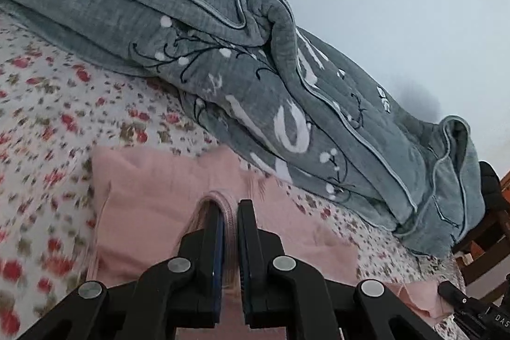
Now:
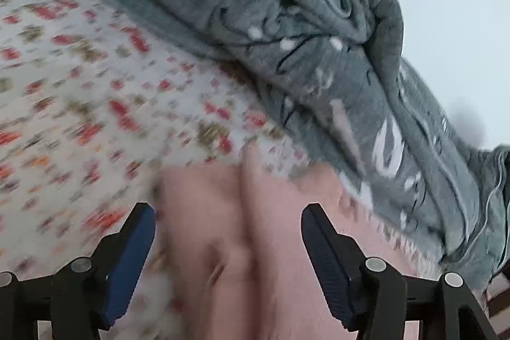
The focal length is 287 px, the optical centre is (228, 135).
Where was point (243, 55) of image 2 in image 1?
[156, 72]
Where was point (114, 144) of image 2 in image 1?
[63, 139]
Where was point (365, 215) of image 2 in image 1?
[282, 186]
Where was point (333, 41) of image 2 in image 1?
[222, 50]
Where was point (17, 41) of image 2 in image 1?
[5, 86]
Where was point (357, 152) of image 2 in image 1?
[261, 134]
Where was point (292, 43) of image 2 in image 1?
[187, 59]
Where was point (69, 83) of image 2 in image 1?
[37, 108]
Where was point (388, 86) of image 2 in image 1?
[285, 77]
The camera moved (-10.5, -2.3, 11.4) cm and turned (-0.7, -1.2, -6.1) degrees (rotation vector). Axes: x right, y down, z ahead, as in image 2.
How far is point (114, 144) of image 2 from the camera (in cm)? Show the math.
Same point in image 1: (63, 139)
Lens distortion: too large to triangulate
Estimated depth ~ 17.1 cm
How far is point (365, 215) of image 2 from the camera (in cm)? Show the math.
Same point in image 1: (282, 186)
Lens distortion: too large to triangulate
Estimated depth ~ 37.6 cm
